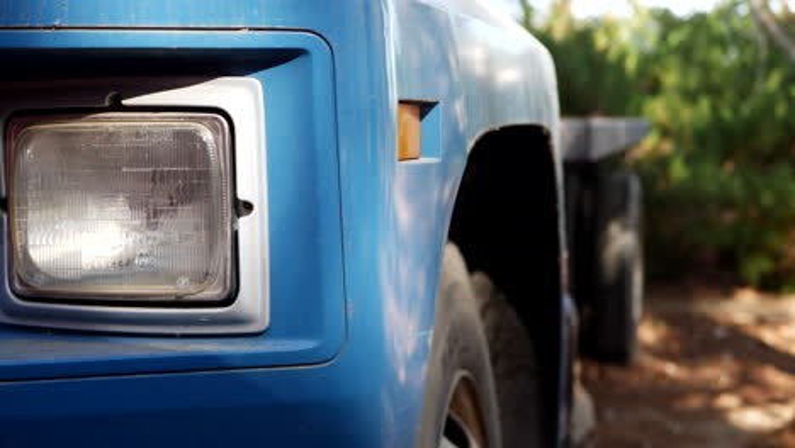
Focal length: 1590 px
Operator: farther from camera: the spot at x=31, y=275 or the spot at x=530, y=172? Format: JSON
Robot: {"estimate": "spot at x=530, y=172"}
Operator: What depth does the camera see the headlight housing seen at x=121, y=207 at, in centimetres? Format: JSON
Robot: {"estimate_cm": 142}
Operator: What depth would a depth sensor at the camera report for the amber side marker light seen at x=408, y=131, in centimetres? Format: JSON
Robot: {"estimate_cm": 147}
Operator: distance the headlight housing seen at x=121, y=207 and the amber side marker light seen at x=408, y=131
Report lengths in centimetres. Format: JSON
Robot: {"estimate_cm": 27}
Operator: From the camera, how far is the spot at x=315, y=352, in centimetres? Format: JSON
Robot: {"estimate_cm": 138}
Operator: At what distance from the camera does the spot at x=542, y=175 appear, in centimetres? Format: JSON
Robot: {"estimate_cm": 210}
